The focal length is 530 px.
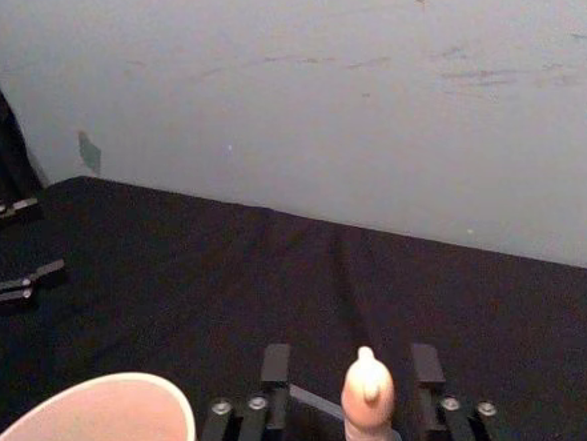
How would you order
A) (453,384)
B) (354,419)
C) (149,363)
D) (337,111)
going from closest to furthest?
(354,419), (453,384), (149,363), (337,111)

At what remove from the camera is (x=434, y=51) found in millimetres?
394

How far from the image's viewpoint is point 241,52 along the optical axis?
1.713 feet

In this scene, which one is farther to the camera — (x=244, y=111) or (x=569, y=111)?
(x=244, y=111)

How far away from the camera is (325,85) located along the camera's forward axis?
0.48 m

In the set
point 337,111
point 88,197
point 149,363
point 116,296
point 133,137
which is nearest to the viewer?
point 149,363

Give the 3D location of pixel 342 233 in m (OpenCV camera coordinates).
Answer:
(0.051, 0.013, 0.534)

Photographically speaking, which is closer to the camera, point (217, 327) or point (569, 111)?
point (569, 111)

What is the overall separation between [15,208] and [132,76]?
290 millimetres

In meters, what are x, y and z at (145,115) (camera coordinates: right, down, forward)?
(-0.191, -0.137, 0.687)

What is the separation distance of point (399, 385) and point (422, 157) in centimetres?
19.9

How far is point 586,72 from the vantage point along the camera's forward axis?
1.097 ft

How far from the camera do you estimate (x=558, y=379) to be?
32.6 centimetres

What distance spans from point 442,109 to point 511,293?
156mm

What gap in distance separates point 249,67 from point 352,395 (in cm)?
42.3

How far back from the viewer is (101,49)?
26.29 inches

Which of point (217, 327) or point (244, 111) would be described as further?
point (244, 111)

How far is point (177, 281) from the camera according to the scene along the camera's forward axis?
1.762 ft

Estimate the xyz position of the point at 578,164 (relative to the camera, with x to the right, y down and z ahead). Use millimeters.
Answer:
(210, -41, 371)

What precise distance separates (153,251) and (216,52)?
0.760 ft

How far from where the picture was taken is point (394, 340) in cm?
39.1

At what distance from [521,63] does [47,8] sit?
61.2 centimetres

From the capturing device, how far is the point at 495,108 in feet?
1.27
